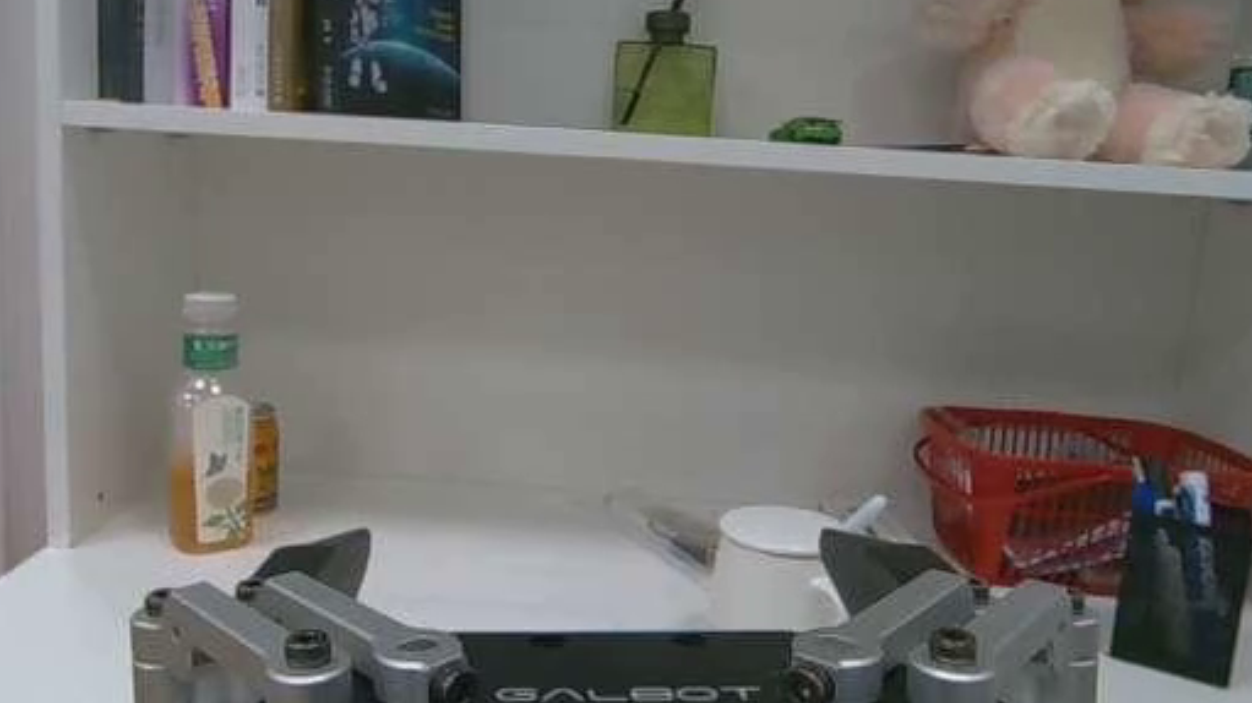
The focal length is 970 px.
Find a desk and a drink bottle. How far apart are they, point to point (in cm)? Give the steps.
Desk: pixel (606, 567), depth: about 76.4 cm
Drink bottle: pixel (207, 432), depth: about 71.5 cm
Gap across the image: about 31.8 cm
Depth gap = 76.4 - 71.5 = 4.9 cm
Distance = sqrt(gap across the image^2 + depth gap^2) = sqrt(31.8^2 + 4.9^2) = 32.2 cm
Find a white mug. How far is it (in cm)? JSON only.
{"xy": [770, 567], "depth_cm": 57.5}
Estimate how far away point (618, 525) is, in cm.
84.7
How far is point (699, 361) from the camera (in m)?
0.903
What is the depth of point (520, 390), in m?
0.919
